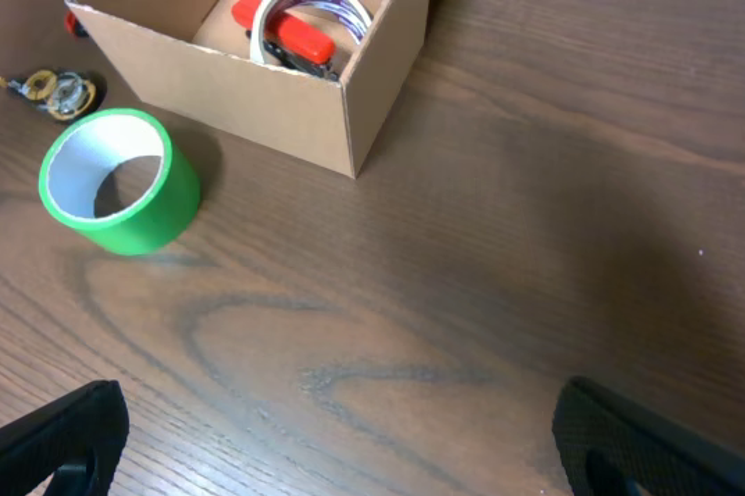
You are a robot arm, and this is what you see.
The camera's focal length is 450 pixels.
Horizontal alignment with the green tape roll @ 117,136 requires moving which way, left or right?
Left
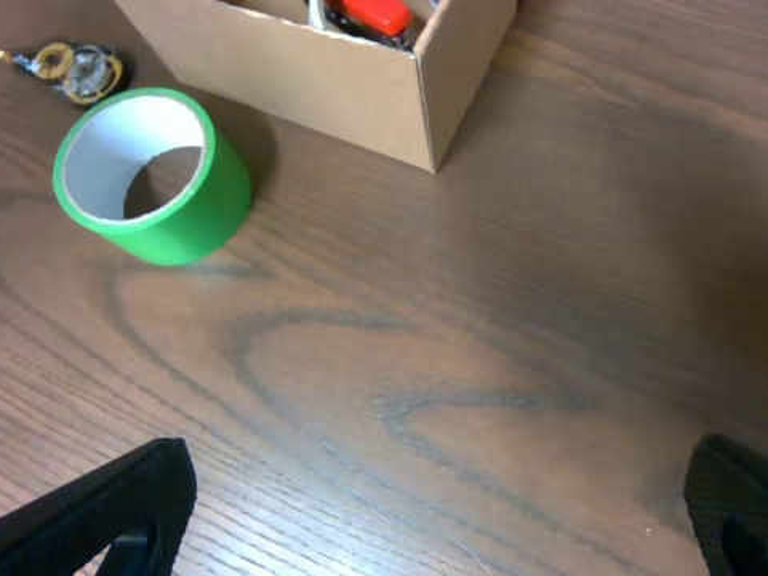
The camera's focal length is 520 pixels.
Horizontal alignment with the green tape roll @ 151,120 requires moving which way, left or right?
Left
